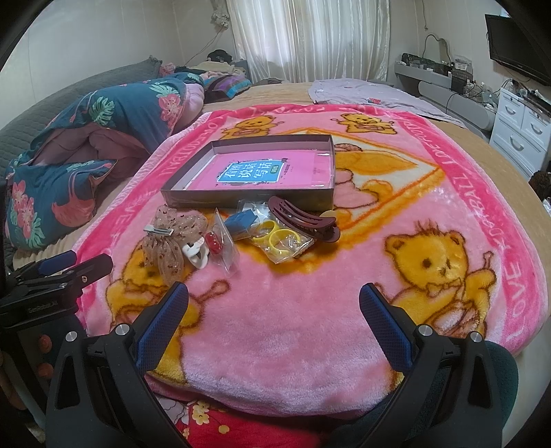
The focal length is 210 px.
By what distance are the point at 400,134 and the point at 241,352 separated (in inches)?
25.27

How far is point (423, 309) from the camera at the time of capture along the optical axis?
0.567 feet

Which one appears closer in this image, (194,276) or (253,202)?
(194,276)

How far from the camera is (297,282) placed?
22.0cm

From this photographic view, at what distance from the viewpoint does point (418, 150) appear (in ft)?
1.374

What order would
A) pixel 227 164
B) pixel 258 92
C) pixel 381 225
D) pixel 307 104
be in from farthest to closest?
pixel 258 92
pixel 307 104
pixel 227 164
pixel 381 225

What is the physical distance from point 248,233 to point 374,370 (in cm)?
20.8

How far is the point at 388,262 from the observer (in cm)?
22.2

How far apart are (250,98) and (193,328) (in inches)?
50.32

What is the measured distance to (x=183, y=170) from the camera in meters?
0.412

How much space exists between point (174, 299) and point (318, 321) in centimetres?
14.6

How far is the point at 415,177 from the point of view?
1.111 feet

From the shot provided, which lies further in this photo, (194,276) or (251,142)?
(251,142)

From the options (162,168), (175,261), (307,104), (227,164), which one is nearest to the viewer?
(175,261)

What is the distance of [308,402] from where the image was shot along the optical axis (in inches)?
5.46

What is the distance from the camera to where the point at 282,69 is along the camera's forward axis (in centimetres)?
218.2

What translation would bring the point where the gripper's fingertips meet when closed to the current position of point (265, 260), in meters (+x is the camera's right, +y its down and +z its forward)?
(-0.010, 0.003, 0.116)

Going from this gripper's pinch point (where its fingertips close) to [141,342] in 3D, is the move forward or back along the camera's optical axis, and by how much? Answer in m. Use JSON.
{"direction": "back", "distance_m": 0.070}

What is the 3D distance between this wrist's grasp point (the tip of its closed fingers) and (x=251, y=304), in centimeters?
9.4

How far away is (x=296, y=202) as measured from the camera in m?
0.299

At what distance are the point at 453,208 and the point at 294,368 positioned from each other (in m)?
0.353

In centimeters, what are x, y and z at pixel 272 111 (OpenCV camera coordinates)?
(-0.4, -43.7, 72.0)

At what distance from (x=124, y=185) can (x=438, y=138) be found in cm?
100.2

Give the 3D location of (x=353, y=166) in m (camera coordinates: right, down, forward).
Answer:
(0.159, -0.118, 0.388)

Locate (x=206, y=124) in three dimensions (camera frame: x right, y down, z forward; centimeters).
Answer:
(-25.1, -38.1, 69.6)

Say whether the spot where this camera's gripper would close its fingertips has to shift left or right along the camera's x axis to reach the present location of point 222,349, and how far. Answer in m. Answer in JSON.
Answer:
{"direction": "left", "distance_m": 0.052}

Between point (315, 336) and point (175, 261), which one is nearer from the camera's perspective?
point (315, 336)
